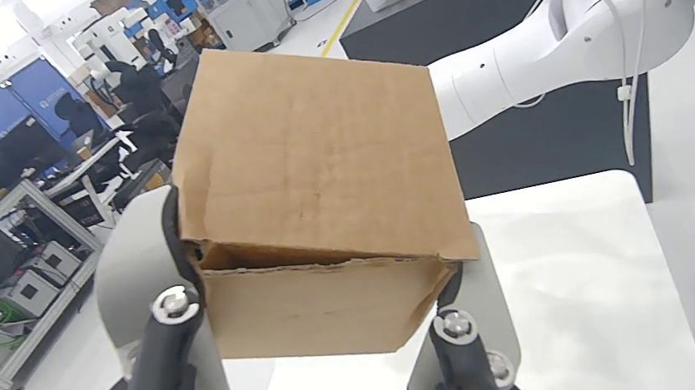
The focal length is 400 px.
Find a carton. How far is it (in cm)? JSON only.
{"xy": [315, 199], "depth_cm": 10.7}
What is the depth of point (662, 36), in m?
0.331
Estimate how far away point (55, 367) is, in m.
2.535
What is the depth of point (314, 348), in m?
0.150
